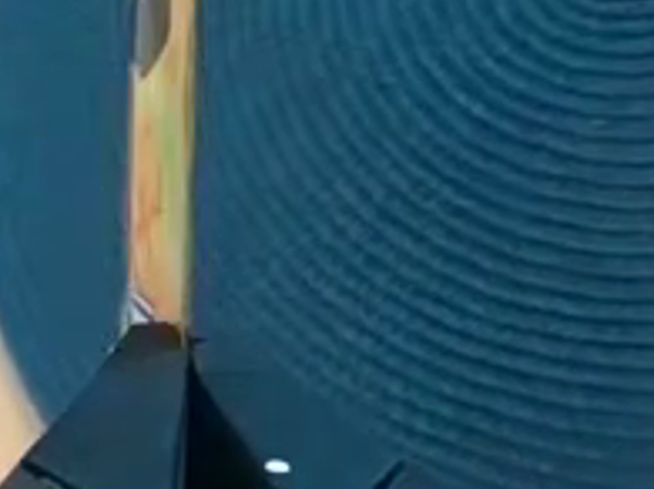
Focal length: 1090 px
[request] Estimate the camera's range to the spot at [410, 360].
(A) 26.3 cm
(B) 40.7 cm
(C) 63.0 cm
[reply] (A)
[request] Depth estimate for the spot at [407, 95], please.
(A) 4.3 cm
(B) 28.4 cm
(C) 8.0 cm
(D) 15.1 cm
[reply] (B)
[request] Estimate the camera's range to the spot at [591, 65].
(A) 16.5 cm
(B) 9.9 cm
(C) 6.0 cm
(D) 27.6 cm
[reply] (D)
[request] i need the depth for the spot at [327, 72]
(A) 29.1 cm
(B) 52.8 cm
(C) 8.8 cm
(D) 16.0 cm
[reply] (A)
[request] How far from the spot at [410, 360] is the spot at [528, 212]?
(A) 2.7 cm
(B) 4.4 cm
(C) 7.1 cm
(D) 11.6 cm
[reply] (B)
